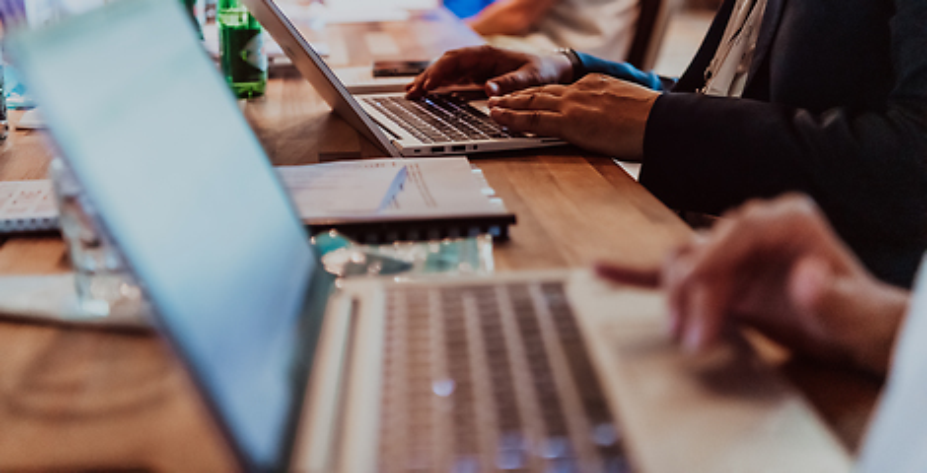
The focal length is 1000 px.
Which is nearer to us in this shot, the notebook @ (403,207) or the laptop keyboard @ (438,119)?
The notebook

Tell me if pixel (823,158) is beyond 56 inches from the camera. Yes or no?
No

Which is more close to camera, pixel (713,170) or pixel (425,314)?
Pixel (425,314)

